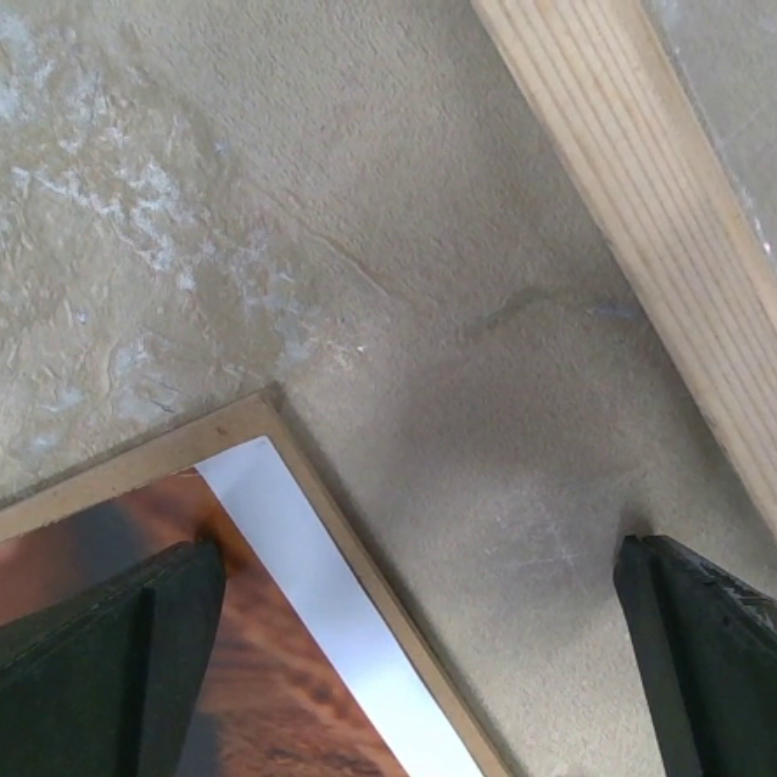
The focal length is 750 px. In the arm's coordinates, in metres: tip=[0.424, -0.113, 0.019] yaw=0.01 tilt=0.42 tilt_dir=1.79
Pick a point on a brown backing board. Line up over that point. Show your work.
Brown backing board: pixel (580, 48)
Going straight down, the gripper lands at: (428, 540)
Error right in the image ~ 0.024 m
Error up in the image ~ 0.089 m
Image right, in the arm's axes = (cos(yaw), sin(yaw)) = (cos(0.01), sin(0.01)) = (1.000, 0.010)
Image up, in the arm's axes = (-sin(yaw), cos(yaw)) = (-0.010, 1.000)
Move = error right * image right + error up * image up = 0.024 * (1.000, 0.010) + 0.089 * (-0.010, 1.000) = (0.023, 0.089) m
New position = tip + move = (0.424, -0.113) + (0.023, 0.089) = (0.447, -0.024) m
Length of the move = sqrt(0.023**2 + 0.089**2) = 0.092 m
Lined up before the move (within 0.02 m)? 0.092 >= 0.02, so no
